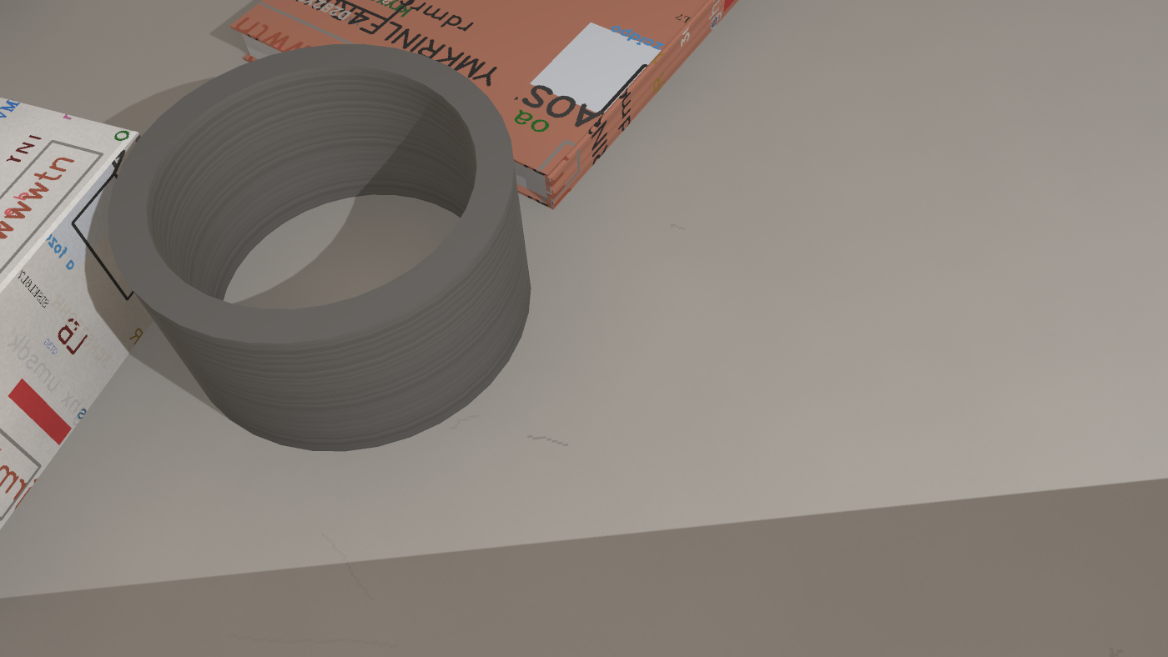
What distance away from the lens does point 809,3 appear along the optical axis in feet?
1.073

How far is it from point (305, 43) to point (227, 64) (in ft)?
0.116

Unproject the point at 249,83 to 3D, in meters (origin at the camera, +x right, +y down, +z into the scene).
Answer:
(-0.084, -0.062, 0.242)

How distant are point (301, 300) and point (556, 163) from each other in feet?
0.262

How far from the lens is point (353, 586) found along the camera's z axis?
21.7 cm

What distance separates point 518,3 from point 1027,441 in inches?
7.87

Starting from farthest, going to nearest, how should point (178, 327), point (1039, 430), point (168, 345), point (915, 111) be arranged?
1. point (915, 111)
2. point (168, 345)
3. point (1039, 430)
4. point (178, 327)

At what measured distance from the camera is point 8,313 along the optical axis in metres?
0.213

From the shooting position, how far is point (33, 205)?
0.730 ft

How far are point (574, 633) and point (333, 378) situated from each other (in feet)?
0.250

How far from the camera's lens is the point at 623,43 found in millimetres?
298

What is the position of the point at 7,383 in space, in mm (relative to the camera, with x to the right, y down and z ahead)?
(-130, 12, 218)

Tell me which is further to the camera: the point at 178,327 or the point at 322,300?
the point at 322,300

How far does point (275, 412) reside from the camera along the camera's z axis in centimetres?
22.3

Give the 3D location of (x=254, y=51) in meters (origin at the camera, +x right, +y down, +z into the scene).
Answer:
(-0.108, -0.091, 0.317)

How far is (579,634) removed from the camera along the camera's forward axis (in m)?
0.209

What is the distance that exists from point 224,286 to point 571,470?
0.111 meters

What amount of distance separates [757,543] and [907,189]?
0.392ft

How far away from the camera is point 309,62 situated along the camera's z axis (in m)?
0.246

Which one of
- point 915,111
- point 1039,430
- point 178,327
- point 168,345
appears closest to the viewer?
point 178,327

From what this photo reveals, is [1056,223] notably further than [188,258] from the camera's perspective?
Yes

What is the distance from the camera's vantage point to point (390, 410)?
0.226 metres

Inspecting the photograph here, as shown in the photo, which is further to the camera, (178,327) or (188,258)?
(188,258)
